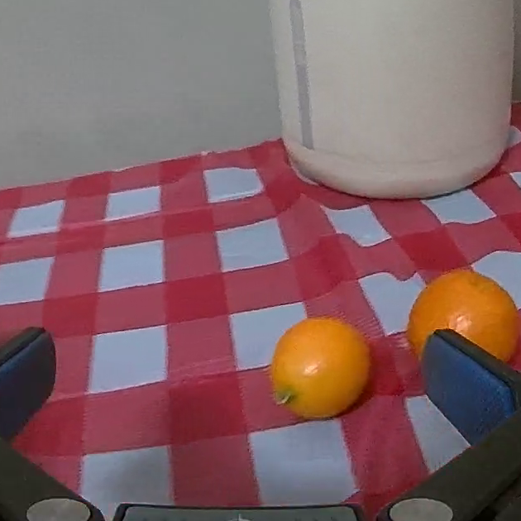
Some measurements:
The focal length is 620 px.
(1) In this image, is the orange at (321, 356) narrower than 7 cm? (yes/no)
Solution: yes
